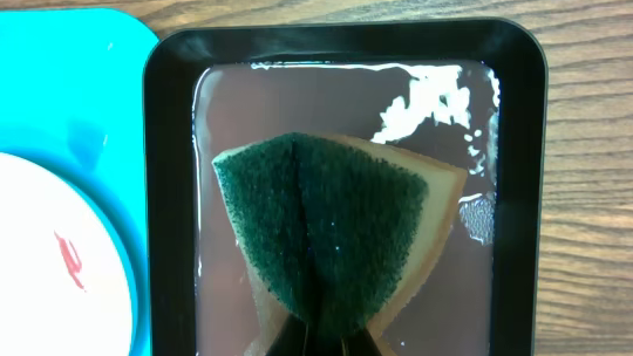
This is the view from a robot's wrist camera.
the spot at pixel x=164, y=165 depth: 20 centimeters.
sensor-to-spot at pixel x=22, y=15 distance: 23 centimeters.
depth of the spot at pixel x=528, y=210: 17 centimeters.
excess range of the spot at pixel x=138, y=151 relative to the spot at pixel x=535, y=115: 6 centimeters.
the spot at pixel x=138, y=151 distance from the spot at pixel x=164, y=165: 4 centimeters.
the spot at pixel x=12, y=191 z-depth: 24 centimeters.
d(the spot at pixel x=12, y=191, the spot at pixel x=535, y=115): 30 centimeters.
